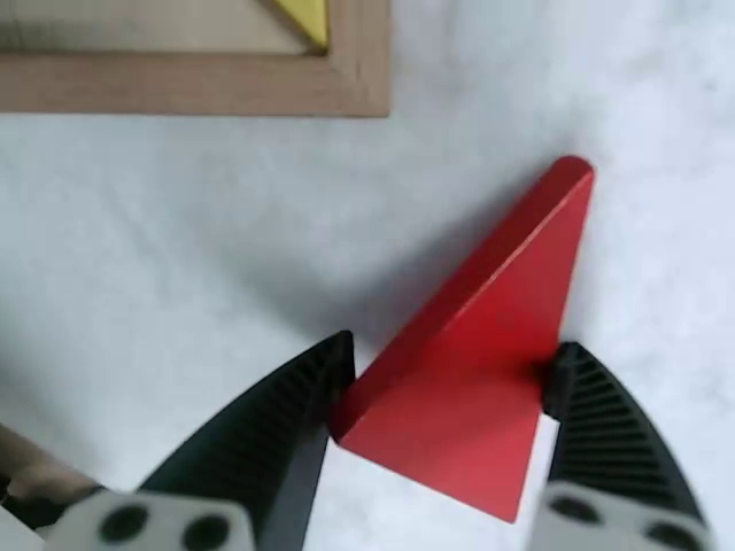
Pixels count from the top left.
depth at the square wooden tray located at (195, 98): 8.6 centimetres
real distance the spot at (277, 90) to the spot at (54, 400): 10.8 centimetres
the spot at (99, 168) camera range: 10.3 centimetres
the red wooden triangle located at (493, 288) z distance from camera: 9.5 centimetres
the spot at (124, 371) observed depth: 13.0 centimetres
